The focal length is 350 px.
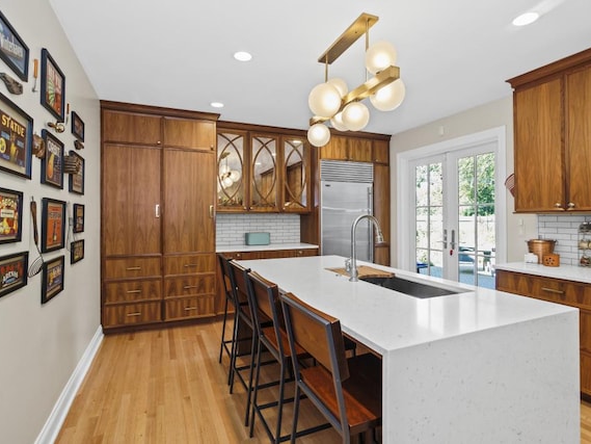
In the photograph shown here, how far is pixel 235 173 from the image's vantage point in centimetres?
454

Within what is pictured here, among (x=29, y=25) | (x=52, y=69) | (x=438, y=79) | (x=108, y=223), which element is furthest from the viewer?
(x=108, y=223)

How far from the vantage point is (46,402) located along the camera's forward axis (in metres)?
1.96

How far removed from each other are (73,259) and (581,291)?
3.57 metres

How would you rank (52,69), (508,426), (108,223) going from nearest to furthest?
(508,426)
(52,69)
(108,223)

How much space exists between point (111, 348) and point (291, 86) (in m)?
3.04

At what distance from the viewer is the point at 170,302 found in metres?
3.99

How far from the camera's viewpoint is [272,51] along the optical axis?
8.54ft

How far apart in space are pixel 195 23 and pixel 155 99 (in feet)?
5.35

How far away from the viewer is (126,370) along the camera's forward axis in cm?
290

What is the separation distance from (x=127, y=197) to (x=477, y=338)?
363cm

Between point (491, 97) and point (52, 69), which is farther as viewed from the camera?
point (491, 97)

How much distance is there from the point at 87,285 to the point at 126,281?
70cm

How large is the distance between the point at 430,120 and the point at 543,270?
7.82 feet

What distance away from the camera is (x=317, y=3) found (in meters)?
2.02

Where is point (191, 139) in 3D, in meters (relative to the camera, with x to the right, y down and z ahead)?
(-1.22, -0.96, 4.10)

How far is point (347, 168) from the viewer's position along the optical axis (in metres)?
4.96

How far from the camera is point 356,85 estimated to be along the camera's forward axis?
3.21 meters

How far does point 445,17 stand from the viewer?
215cm

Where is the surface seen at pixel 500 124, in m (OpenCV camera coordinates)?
(2.10, -1.00, 3.56)

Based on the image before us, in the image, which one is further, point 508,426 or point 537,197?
point 537,197

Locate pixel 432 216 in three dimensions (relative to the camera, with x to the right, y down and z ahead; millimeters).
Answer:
(1809, -69, 4573)

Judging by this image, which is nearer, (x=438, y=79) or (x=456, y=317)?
(x=456, y=317)
